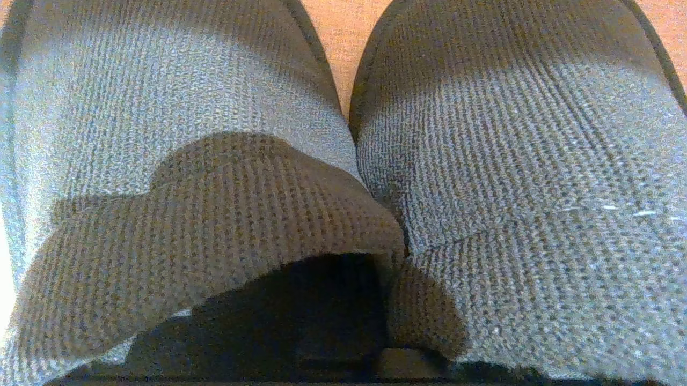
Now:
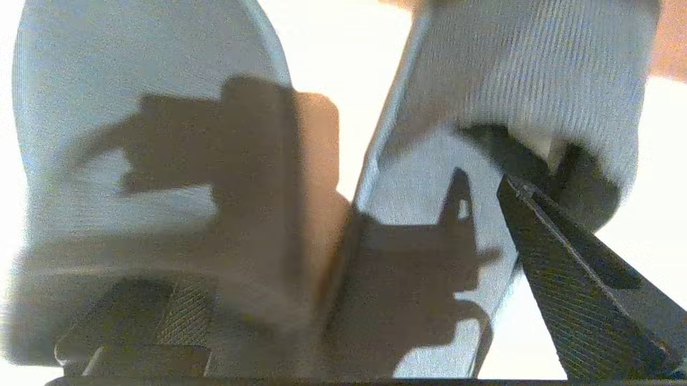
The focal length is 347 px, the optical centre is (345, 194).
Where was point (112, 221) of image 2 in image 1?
out of view
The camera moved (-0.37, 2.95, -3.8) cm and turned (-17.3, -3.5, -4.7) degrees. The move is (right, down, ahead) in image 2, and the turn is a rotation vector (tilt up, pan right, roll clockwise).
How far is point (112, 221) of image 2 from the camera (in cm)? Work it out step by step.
In image 1: out of view, so can't triangulate
Depth by eye ≈ 11.9 cm
